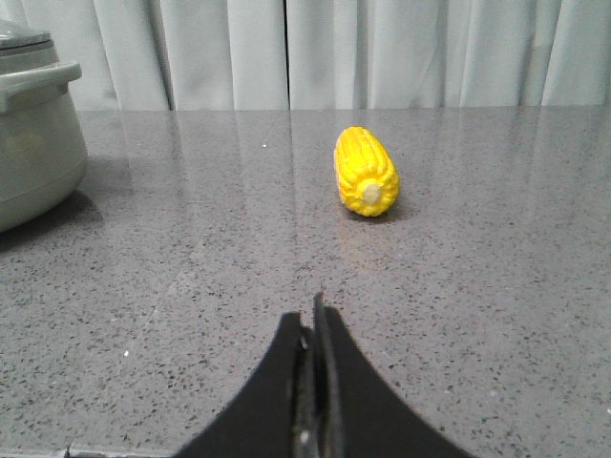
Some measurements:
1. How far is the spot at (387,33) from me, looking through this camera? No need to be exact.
70 centimetres
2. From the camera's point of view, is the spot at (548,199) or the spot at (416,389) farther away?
the spot at (548,199)
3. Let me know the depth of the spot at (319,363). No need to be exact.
9 centimetres
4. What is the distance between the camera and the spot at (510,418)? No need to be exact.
20 centimetres
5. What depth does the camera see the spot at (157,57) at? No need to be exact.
75 centimetres
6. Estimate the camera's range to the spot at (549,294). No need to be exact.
28 centimetres
